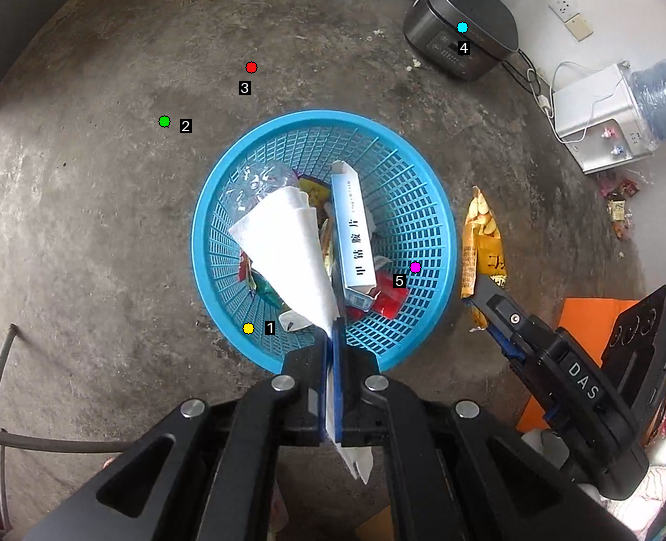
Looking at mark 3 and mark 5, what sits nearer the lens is mark 5.
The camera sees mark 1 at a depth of 23.9 cm.
